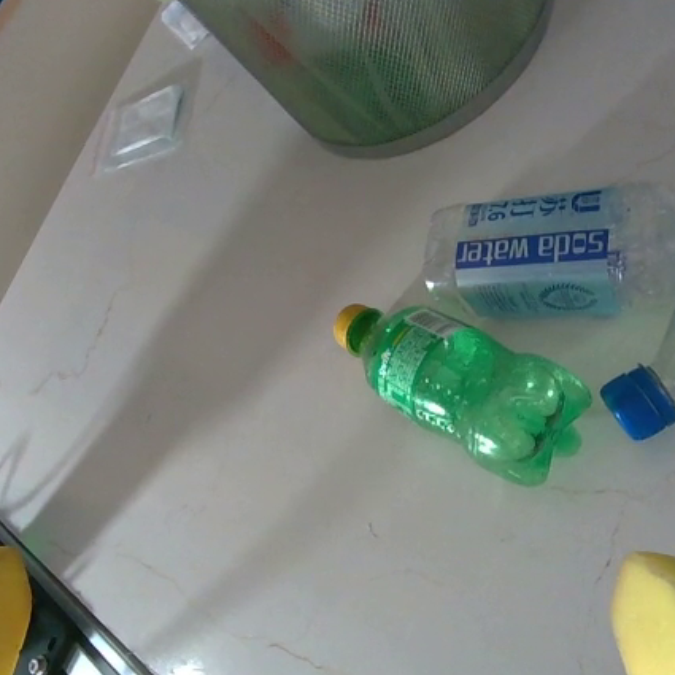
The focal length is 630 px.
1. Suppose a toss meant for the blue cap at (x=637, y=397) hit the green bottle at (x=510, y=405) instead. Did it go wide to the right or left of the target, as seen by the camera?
Left.
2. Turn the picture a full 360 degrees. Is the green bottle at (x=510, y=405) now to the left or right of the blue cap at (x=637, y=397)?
Left.
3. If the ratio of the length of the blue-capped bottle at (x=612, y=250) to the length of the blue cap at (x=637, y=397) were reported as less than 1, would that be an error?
Yes.
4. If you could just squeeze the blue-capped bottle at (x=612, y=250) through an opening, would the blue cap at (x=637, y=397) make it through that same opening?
Yes.
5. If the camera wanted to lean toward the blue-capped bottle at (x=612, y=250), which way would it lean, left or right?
Right.
